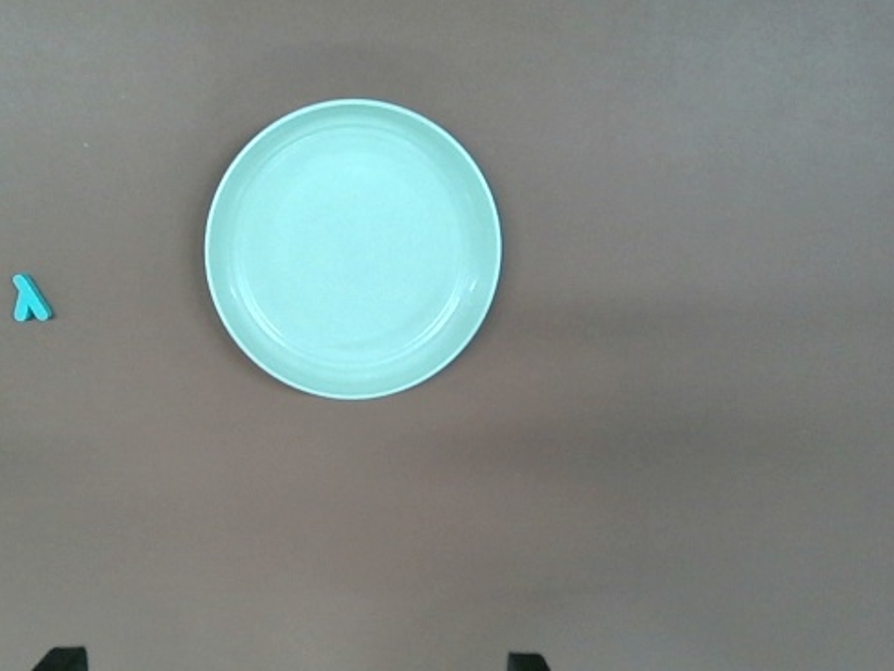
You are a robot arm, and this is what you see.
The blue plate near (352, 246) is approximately 19.7 centimeters in width.
